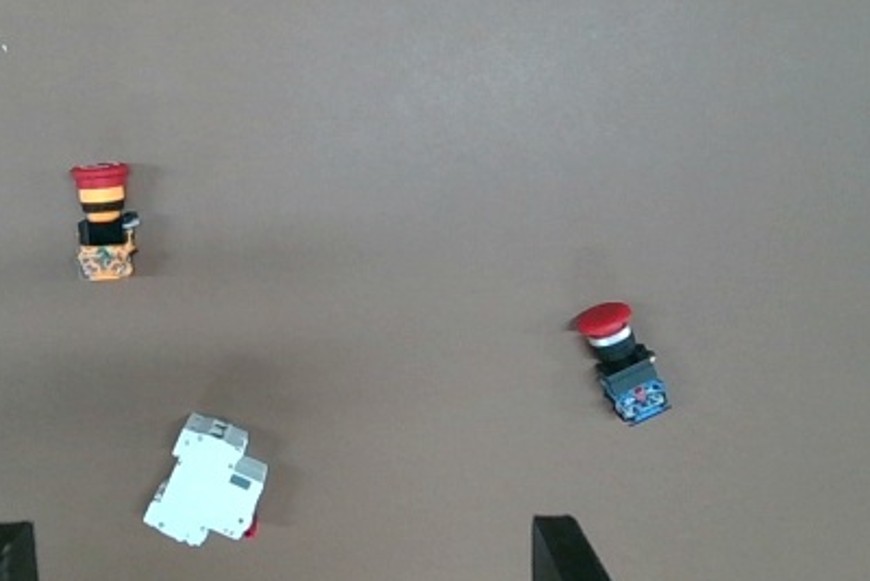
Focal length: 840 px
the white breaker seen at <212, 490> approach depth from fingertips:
39.0 centimetres
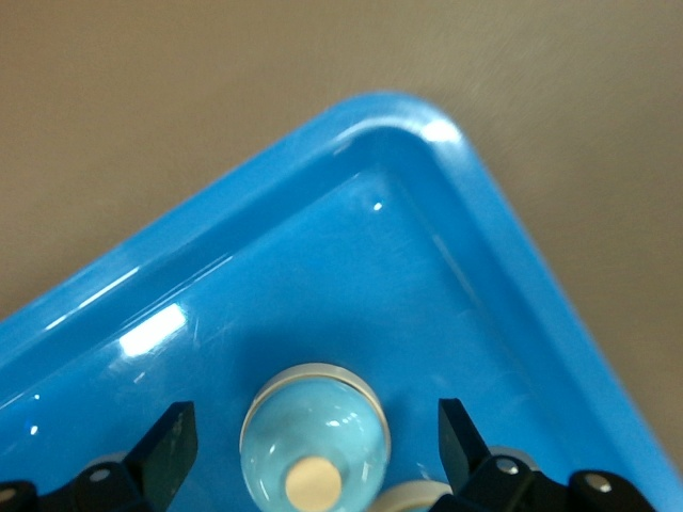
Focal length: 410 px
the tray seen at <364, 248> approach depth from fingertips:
2.9 centimetres
